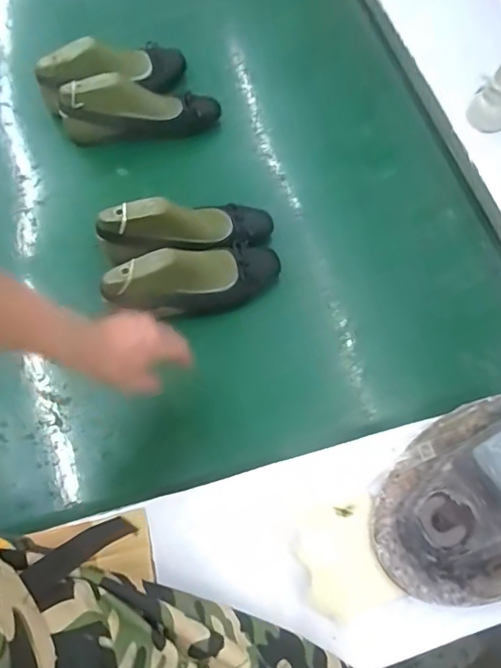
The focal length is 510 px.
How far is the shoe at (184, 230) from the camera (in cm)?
76.2
